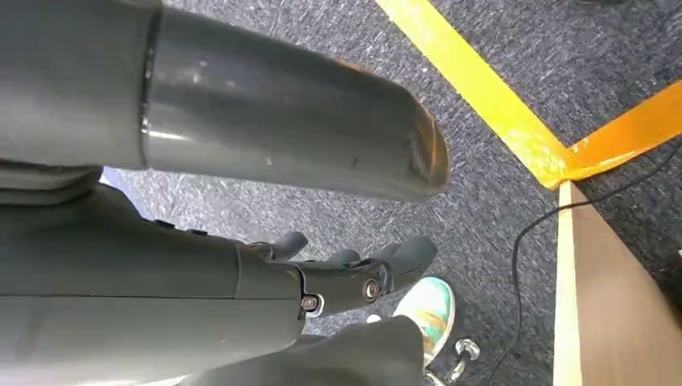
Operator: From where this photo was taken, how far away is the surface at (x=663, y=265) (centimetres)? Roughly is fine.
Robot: 52
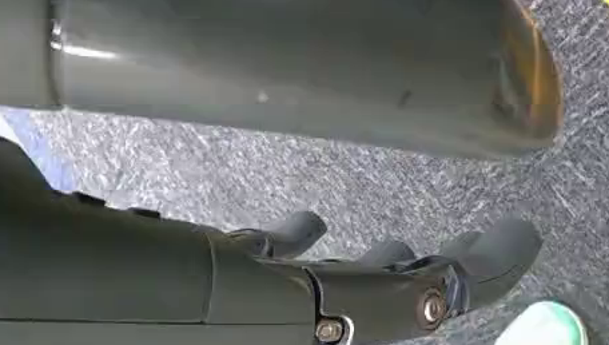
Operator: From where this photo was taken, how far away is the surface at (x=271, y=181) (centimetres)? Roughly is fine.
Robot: 91
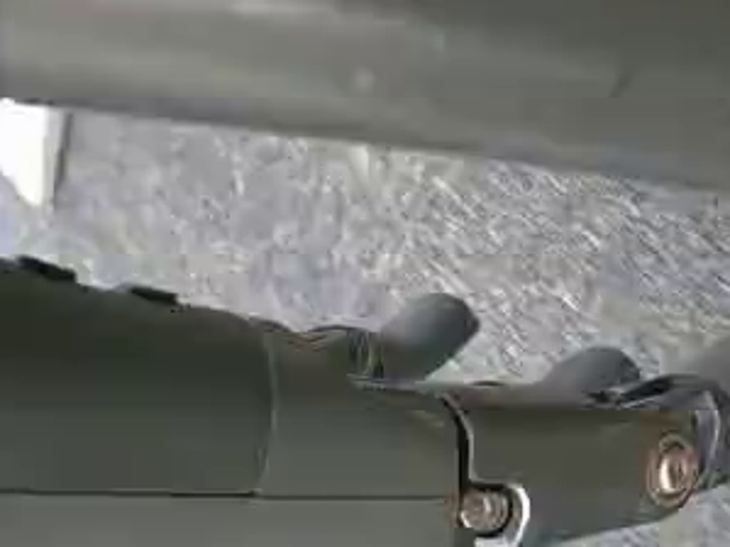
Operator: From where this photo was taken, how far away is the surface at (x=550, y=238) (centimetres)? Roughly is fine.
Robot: 80
